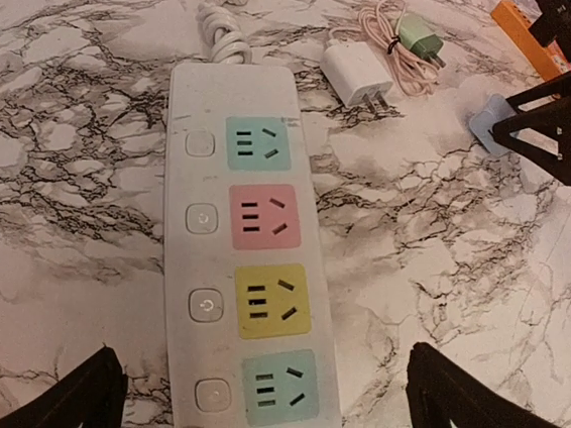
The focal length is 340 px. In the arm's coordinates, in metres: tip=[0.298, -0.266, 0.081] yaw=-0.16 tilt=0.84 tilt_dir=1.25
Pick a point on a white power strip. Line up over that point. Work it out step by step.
White power strip: pixel (251, 362)
Spot straight below the gripper: (245, 356)
Error right in the image ≈ 0.003 m
Error up in the image ≈ -0.004 m
Image right, in the arm's axes = (cos(yaw), sin(yaw)) = (cos(-0.16), sin(-0.16)) = (0.987, -0.159)
Image up, in the arm's axes = (-sin(yaw), cos(yaw)) = (0.159, 0.987)
Move = error right · image right + error up · image up = 0.003 · (0.987, -0.159) + (-0.004) · (0.159, 0.987) = (0.002, -0.004) m
Target = tip + move = (0.298, -0.266) + (0.002, -0.004) = (0.300, -0.270) m
Length of the move = √(0.002² + (-0.004)²) = 0.004 m
Lined up before the move (within 0.02 m)? 0.004 < 0.02, so yes
